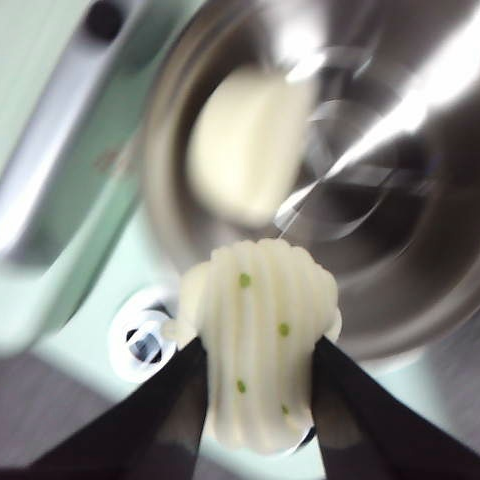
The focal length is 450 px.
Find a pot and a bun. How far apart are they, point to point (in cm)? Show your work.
Pot: pixel (349, 180), depth ≈ 22.3 cm
Bun: pixel (258, 339), depth ≈ 11.1 cm
Offset in the image plane ≈ 7.0 cm
Depth offset = 22.3 - 11.1 = 11.2 cm
Distance = √(offset in the image plane² + depth offset²) = √(7.0² + 11.2²) = 13.2 cm
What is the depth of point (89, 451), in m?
0.071
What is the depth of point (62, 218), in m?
0.225
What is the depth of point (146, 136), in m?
0.169
